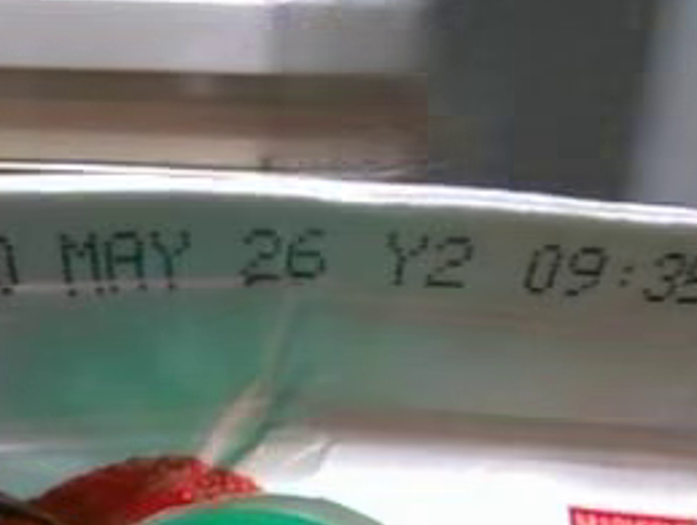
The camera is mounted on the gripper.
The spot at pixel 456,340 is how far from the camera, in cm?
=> 7.0 cm.
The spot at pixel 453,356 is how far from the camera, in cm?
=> 7.1 cm.
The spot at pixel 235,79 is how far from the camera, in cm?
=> 52.5 cm.
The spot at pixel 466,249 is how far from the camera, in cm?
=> 6.7 cm.
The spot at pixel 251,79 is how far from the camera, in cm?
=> 52.5 cm.
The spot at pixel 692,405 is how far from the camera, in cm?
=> 7.4 cm.
